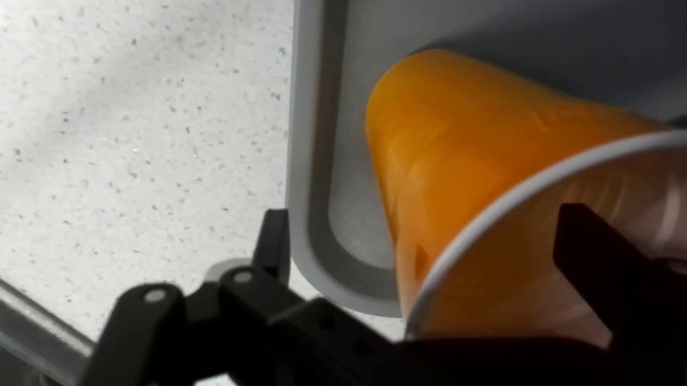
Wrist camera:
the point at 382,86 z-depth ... 20.2 centimeters.
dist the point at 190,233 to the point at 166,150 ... 4.8 centimeters.
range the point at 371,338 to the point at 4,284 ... 26.4 centimeters.
